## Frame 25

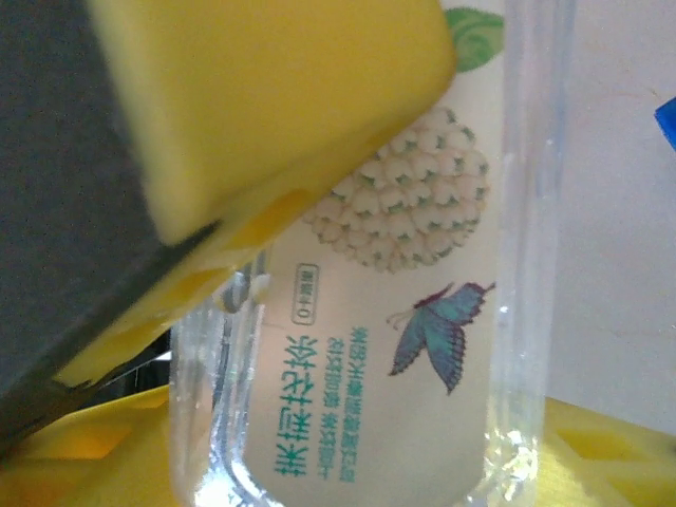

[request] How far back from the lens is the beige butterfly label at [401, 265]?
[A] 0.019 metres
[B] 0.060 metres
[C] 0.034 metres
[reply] B
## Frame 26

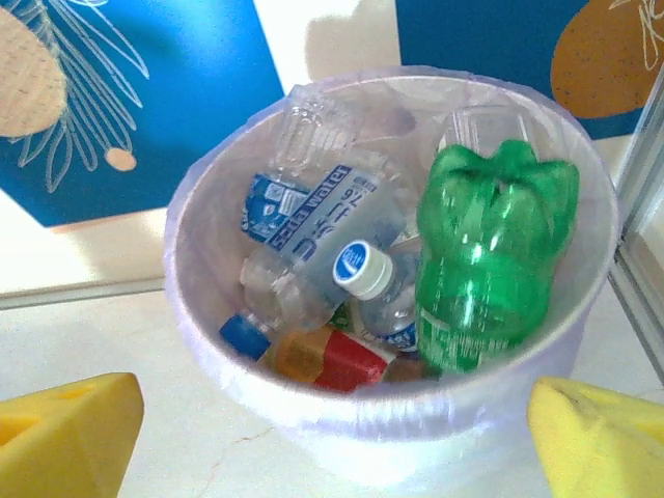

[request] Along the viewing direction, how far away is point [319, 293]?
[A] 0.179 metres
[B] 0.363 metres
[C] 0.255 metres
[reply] C
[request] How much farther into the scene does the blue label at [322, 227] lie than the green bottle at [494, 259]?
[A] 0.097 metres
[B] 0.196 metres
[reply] A
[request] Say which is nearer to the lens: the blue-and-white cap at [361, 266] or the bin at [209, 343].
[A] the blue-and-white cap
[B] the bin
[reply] B
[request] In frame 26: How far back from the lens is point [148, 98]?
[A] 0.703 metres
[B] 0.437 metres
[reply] B
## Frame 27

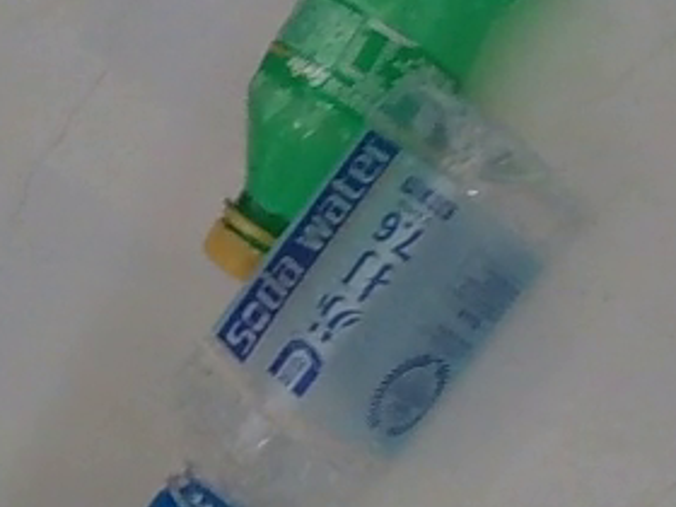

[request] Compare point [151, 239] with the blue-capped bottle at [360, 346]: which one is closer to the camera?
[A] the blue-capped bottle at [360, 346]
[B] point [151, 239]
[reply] A
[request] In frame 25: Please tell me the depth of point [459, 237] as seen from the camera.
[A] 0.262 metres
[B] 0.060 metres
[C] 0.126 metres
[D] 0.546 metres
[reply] B
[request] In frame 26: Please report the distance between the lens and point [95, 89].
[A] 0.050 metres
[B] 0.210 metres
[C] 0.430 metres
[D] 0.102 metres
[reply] C
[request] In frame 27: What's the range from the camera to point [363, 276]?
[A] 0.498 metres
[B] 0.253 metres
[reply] B
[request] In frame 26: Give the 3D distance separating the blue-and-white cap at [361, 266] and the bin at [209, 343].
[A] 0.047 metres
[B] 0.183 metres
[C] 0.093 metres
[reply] C
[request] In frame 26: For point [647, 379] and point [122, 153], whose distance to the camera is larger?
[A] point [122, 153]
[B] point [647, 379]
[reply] A
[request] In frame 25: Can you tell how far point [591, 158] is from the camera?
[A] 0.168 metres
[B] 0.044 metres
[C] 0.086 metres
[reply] A
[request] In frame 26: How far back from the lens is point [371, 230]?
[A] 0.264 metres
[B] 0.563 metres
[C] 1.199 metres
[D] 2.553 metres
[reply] A
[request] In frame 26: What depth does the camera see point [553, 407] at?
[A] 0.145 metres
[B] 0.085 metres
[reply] B
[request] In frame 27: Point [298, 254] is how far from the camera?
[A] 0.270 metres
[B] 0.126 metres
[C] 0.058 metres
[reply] A
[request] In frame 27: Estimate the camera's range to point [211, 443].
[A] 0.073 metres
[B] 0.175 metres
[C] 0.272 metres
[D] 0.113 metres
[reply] C
